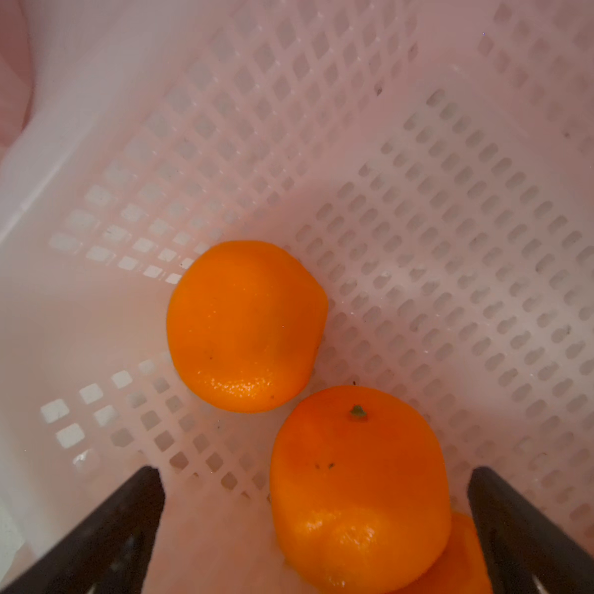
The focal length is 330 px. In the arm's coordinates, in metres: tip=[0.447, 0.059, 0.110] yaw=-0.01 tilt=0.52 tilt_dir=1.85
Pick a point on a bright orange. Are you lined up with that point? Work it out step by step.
Bright orange: at (358, 489)
Going straight down, the gripper lands at: (327, 446)
Offset right in the picture ≈ 0.011 m
Offset up in the picture ≈ -0.011 m
Picture right, in the arm's axes = (cos(yaw), sin(yaw)) = (cos(-0.01), sin(-0.01)) = (1.000, -0.010)
Picture up, in the arm's axes = (-sin(yaw), cos(yaw)) = (0.010, 1.000)
Move = offset right × picture right + offset up × picture up = 0.011 × (1.000, -0.010) + (-0.011) × (0.010, 1.000) = (0.011, -0.011) m
Target = tip + move = (0.447, 0.059) + (0.011, -0.011) = (0.458, 0.048) m
Distance to move = √(0.011² + (-0.011)²) = 0.016 m
Lined up (within 0.02 m)? 0.016 < 0.02, so yes
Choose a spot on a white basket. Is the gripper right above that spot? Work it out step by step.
White basket: at (523, 257)
Going straight down, the gripper lands at: (327, 446)
Offset right in the picture ≈ 0.092 m
Offset up in the picture ≈ 0.074 m
Picture right, in the arm's axes = (cos(yaw), sin(yaw)) = (cos(-0.01), sin(-0.01)) = (1.000, -0.010)
Picture up, in the arm's axes = (-sin(yaw), cos(yaw)) = (0.010, 1.000)
Move = offset right × picture right + offset up × picture up = 0.092 × (1.000, -0.010) + 0.074 × (0.010, 1.000) = (0.093, 0.073) m
Target = tip + move = (0.447, 0.059) + (0.093, 0.073) = (0.540, 0.132) m
Distance to move = √(0.093² + 0.073²) = 0.118 m
Lined up (within 0.02 m)? 0.118 ≥ 0.02, so no
